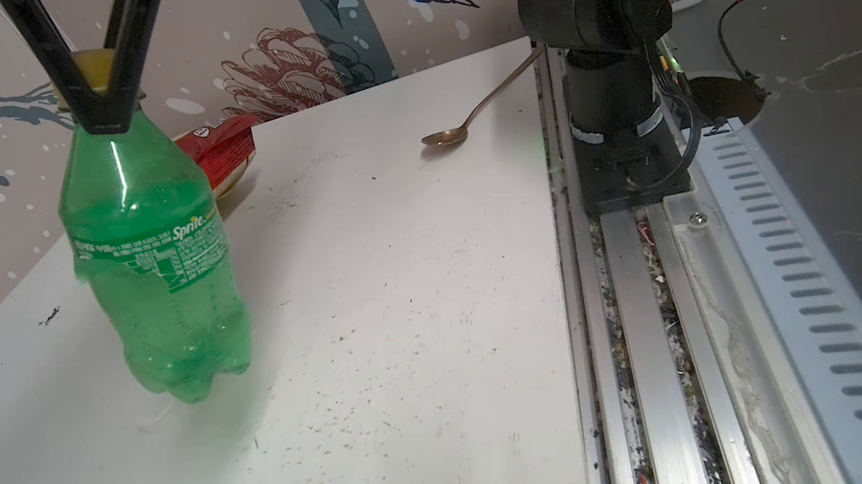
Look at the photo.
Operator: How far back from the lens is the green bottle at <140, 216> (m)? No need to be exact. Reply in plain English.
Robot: The camera sees the green bottle at <140, 216> at a depth of 0.20 m.
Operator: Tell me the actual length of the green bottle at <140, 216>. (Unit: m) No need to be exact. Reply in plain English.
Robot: Measured along its longest side, the green bottle at <140, 216> is about 0.13 m.
